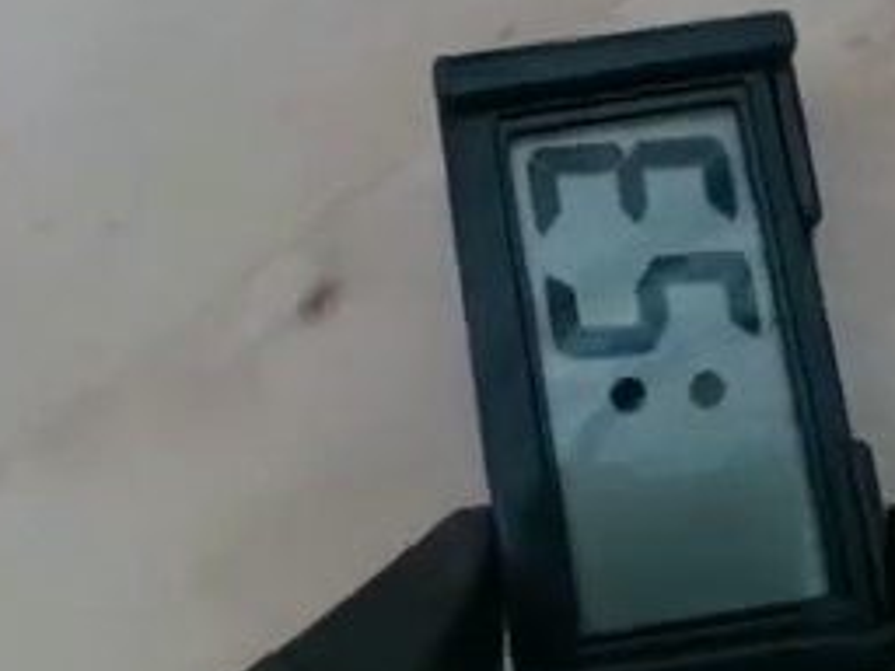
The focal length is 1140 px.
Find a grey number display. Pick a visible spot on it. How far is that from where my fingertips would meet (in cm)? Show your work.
Where the fingertips would meet: at (691, 544), depth ≈ 11.0 cm
Grey number display: at (666, 372), depth ≈ 10.2 cm
Ahead = object depth - fingertip depth = 10.2 - 11.0 = -0.8 cm
Right of the fingertips ≈ -0.3 cm
Down from the fingertips ≈ -1.7 cm
Straight-line distance = √(ahead² + right² + down²) = √((-0.8)² + (-0.3)² + (-1.7)²) = 1.9 cm
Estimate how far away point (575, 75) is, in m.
0.105
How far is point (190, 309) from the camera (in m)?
0.124
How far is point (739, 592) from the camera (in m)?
0.097
